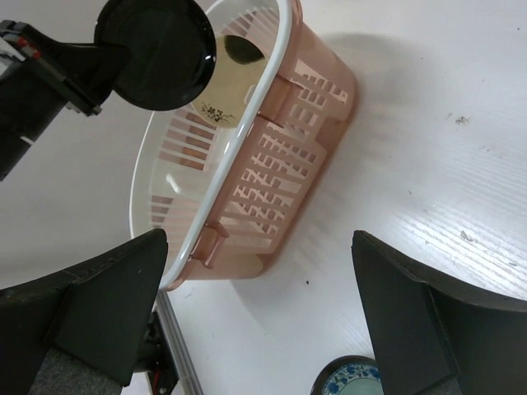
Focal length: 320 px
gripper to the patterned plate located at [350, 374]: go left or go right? Right, I think.
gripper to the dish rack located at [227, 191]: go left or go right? Left, I think.
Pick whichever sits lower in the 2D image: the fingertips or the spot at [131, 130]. In the 2D image, the fingertips appear lower than the spot at [131, 130].
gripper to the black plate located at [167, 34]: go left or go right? Left, I think.
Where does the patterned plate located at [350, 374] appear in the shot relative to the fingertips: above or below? In the shot, the patterned plate located at [350, 374] is below the fingertips.
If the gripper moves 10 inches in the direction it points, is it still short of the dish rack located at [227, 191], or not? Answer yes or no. no
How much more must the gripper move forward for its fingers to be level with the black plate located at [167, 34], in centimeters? 33.4 centimeters forward.
